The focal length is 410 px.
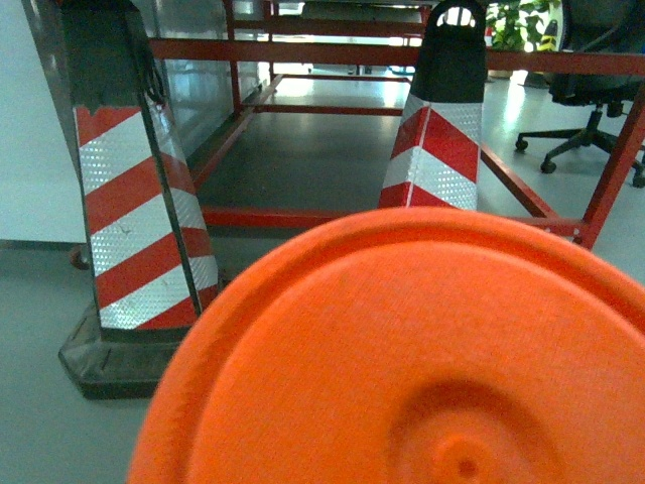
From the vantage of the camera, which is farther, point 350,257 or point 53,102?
point 53,102

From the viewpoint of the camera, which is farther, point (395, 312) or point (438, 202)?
point (438, 202)

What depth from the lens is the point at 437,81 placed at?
65.6 cm

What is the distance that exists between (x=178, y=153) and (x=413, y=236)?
2.335 feet

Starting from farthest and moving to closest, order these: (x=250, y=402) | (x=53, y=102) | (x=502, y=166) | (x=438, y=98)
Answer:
1. (x=502, y=166)
2. (x=53, y=102)
3. (x=438, y=98)
4. (x=250, y=402)

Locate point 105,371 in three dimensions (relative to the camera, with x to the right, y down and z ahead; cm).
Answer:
(-41.2, 21.9, 74.5)

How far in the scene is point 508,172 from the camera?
147.1 centimetres

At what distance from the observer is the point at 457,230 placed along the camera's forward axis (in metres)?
0.095

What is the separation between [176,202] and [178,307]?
199mm

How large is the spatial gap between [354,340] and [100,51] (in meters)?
0.669

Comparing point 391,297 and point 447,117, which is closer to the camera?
point 391,297

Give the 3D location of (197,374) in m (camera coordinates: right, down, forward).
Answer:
(-0.028, 0.026, 0.085)

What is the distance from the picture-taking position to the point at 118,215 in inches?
26.57

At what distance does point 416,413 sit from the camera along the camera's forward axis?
78mm

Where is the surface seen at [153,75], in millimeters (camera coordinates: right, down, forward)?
(-273, -275, 630)

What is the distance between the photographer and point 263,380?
0.276ft

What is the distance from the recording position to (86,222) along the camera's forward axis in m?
0.674

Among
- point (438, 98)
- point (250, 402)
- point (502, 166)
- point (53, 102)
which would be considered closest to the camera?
point (250, 402)

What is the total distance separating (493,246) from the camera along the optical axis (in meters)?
0.093

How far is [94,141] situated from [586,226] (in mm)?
1184

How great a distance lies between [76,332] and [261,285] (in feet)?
2.961

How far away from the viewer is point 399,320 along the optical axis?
0.085 m

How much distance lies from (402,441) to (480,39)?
716 mm
